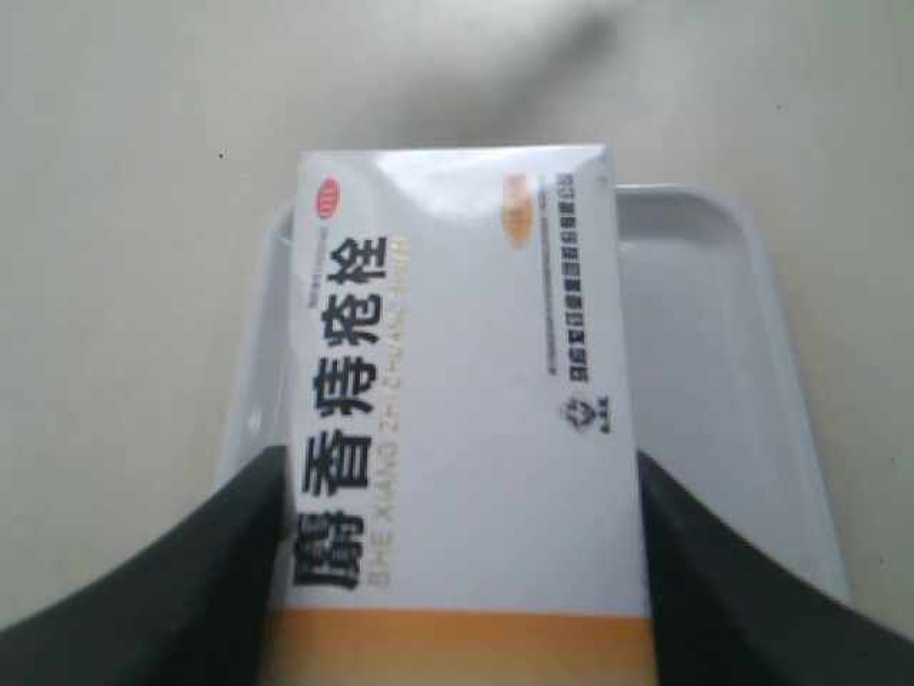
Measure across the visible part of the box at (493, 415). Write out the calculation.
Physical size ≈ 4.8 cm
Edge pixels: (289, 415), (630, 415)
Size in pixels = 630 - 289 = 341 px
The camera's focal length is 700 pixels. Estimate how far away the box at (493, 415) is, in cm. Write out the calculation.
Distance from the camera = focal length * physical size / size in pixels = 700 * 4.8 / 341 = 9.9 cm
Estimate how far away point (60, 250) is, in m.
0.285
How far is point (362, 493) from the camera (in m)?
0.095
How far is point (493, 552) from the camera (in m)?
0.083
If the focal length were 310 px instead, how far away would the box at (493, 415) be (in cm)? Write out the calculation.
Distance from the camera = focal length * physical size / size in pixels = 310 * 4.8 / 341 = 4.4 cm
